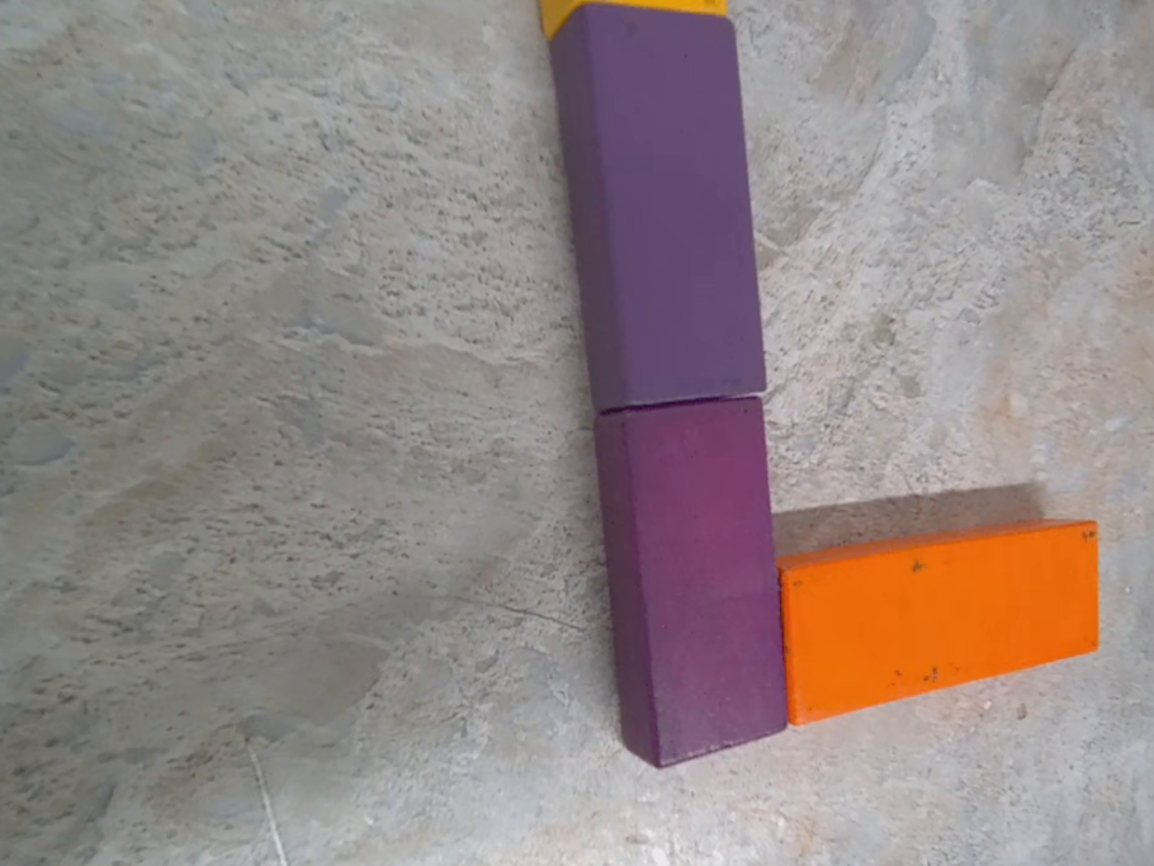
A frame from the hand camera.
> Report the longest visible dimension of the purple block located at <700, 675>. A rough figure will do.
Around 6 cm.
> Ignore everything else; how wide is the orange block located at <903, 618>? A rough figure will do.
Around 3 cm.
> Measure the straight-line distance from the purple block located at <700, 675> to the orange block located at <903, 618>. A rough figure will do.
Around 5 cm.
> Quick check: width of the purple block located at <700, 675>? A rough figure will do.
Around 3 cm.
